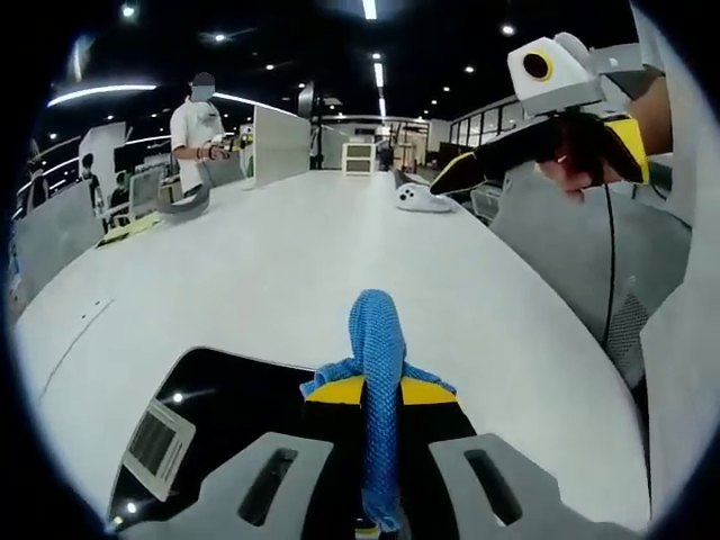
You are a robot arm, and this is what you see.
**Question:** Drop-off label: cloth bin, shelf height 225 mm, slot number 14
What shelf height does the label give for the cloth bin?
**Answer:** The label gives a shelf height of 225 mm.

**Question:** Would you say point (350, 393) lies more than 8.4 in from where the camera is?
**Answer:** no

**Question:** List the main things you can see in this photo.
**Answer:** Blue cloth, gripper jaws, white table, shiny black panel, handheld device, people

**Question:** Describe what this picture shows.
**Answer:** A gripper holds a blue cloth above a long white table in a large indoor room, with a hand holding another device on the right and people in the background.

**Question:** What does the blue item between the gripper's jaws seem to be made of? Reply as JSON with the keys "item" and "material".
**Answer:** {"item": "blue cloth", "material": "woven fabric"}

